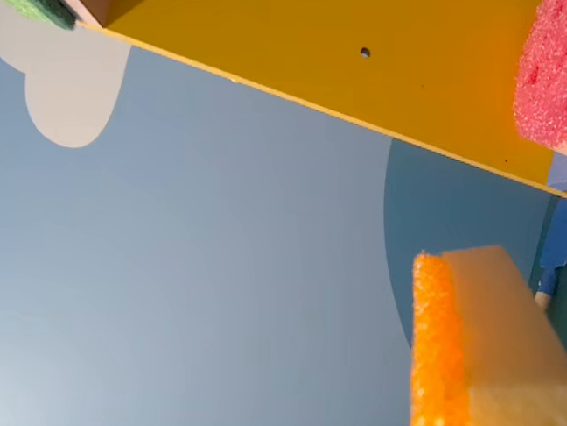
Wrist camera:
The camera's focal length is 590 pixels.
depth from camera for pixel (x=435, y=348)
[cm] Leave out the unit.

8

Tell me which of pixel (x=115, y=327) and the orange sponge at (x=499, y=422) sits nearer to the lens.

orange sponge at (x=499, y=422)

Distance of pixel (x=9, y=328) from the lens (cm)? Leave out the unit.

76

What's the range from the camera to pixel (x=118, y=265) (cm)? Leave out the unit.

76

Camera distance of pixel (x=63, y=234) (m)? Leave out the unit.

0.76

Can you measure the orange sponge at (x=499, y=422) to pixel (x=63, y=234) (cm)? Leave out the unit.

73

